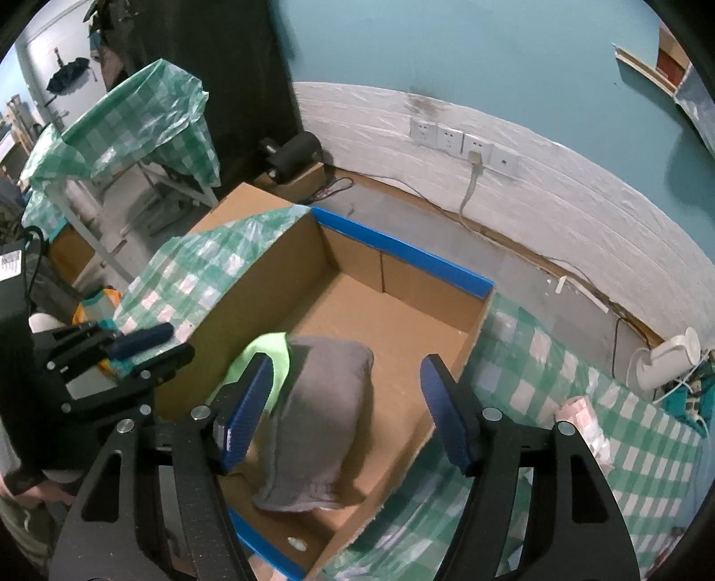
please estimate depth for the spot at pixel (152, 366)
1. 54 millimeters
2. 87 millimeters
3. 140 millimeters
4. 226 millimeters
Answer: 3
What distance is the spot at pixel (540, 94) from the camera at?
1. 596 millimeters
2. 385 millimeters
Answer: 2
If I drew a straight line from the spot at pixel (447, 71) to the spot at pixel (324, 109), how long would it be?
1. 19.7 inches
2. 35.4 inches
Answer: 1
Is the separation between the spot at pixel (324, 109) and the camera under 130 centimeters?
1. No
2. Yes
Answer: 2
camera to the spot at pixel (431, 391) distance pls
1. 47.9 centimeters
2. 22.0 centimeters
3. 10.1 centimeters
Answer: 3
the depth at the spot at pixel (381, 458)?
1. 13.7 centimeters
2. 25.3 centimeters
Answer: 2
